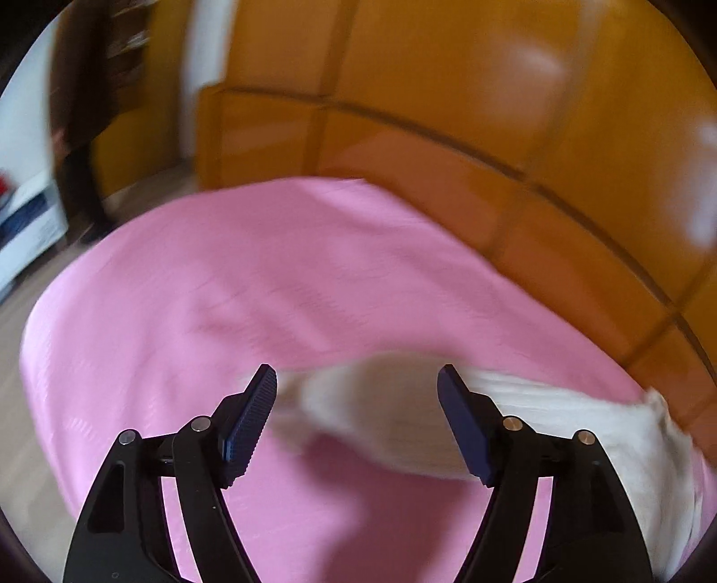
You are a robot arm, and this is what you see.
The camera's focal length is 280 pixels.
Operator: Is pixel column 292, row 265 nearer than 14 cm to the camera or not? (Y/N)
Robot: N
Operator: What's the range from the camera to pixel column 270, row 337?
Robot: about 24.4 cm
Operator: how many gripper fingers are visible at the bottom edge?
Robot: two fingers
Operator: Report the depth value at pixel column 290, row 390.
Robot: about 21.2 cm
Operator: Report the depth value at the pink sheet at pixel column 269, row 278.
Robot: about 29.5 cm
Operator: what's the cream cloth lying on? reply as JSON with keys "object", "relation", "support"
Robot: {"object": "cream cloth", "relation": "on", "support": "pink sheet"}
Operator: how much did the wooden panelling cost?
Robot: Can't tell the price of the panelling from a photo.
